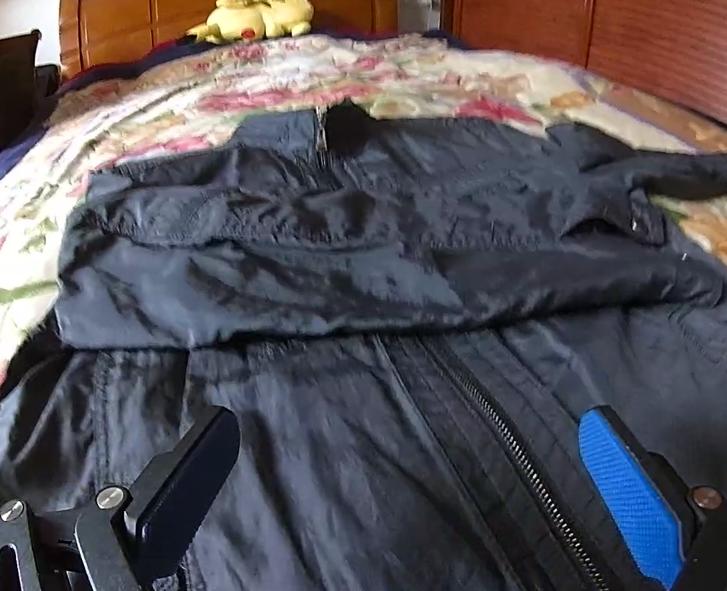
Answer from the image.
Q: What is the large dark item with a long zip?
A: It is a jacket, partly folded over.
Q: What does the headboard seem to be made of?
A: Brown wood
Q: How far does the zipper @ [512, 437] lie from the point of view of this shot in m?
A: 0.152
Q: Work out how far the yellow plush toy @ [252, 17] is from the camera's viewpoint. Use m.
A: 1.161
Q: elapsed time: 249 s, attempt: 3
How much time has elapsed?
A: The elapsed time is 249 s.
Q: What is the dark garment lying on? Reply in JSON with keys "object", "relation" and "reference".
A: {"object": "dark garment", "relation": "on", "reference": "bed with a floral cover"}
